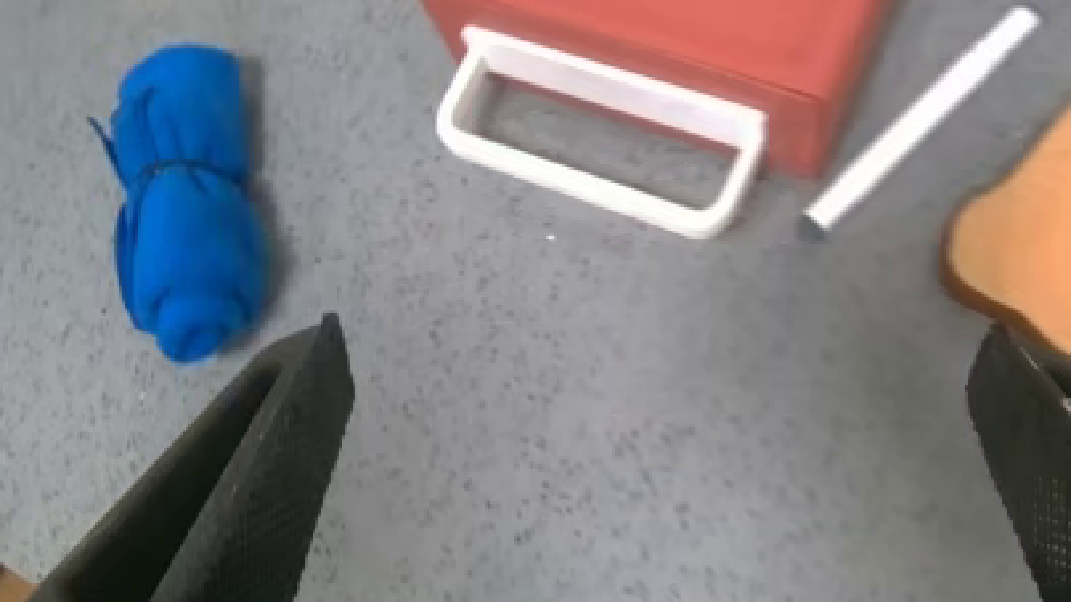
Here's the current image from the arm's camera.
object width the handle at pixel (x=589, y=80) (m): 0.058
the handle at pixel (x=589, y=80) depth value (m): 0.390
